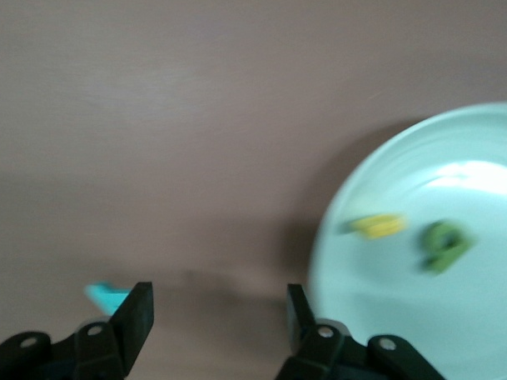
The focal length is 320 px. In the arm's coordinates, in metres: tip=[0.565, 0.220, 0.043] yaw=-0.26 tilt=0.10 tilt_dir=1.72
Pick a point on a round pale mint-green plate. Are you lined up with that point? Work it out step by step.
Round pale mint-green plate: pixel (441, 171)
Where the gripper would land: (228, 269)
Offset right in the image ≈ 0.135 m
Offset up in the image ≈ 0.064 m
Image right, in the arm's axes = (cos(yaw), sin(yaw)) = (cos(-0.26), sin(-0.26)) = (0.966, -0.257)
Image up, in the arm's axes = (-sin(yaw), cos(yaw)) = (0.257, 0.966)
Move = offset right × image right + offset up × image up = 0.135 × (0.966, -0.257) + 0.064 × (0.257, 0.966) = (0.147, 0.027) m
Target = tip + move = (0.565, 0.220) + (0.147, 0.027) = (0.712, 0.247) m
Length of the move = √(0.147² + 0.027²) = 0.149 m
Lined up (within 0.02 m)? 0.149 ≥ 0.02, so no
